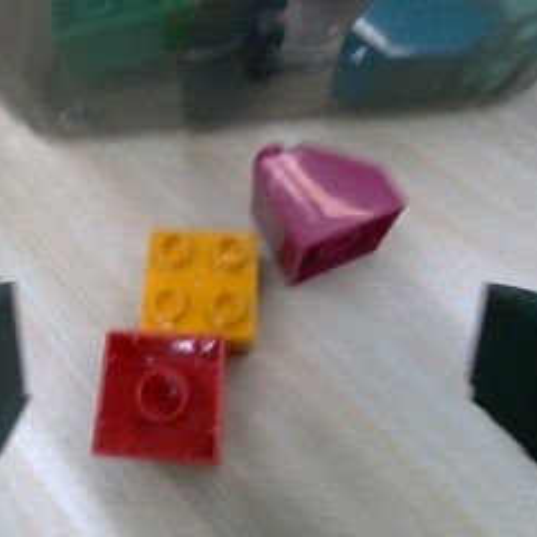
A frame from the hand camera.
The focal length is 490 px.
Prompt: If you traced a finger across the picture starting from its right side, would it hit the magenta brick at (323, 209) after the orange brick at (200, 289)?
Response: no

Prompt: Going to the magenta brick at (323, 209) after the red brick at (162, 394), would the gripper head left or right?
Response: right

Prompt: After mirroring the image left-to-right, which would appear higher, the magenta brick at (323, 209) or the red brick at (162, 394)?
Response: the magenta brick

